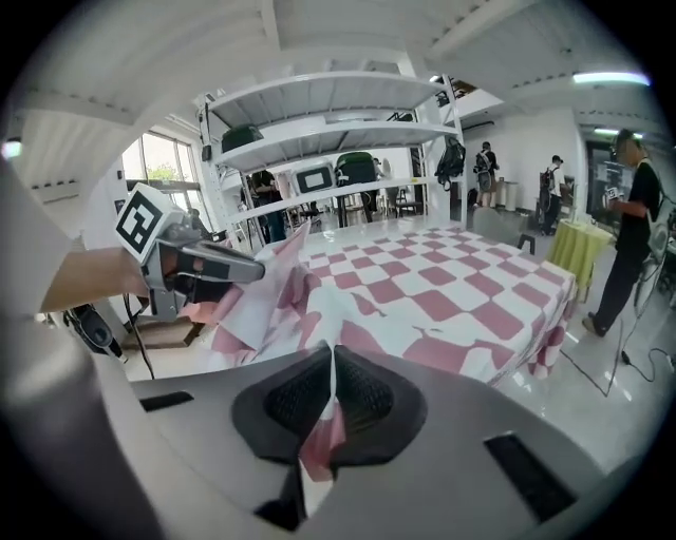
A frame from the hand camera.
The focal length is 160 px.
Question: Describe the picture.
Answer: Grippers hold a pink and white checkered cloth over a table in a bright room, with a white shelving rack and several people in the background.

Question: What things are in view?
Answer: Checkered cloth, table, shelving rack, cases, backpack, people, grippers

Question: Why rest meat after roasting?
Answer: Resting lets the juices settle so the meat stays moist when cut.

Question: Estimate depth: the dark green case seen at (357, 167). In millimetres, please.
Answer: Approximately 1051 mm.

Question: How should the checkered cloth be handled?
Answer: Pinch the edges and pull gently

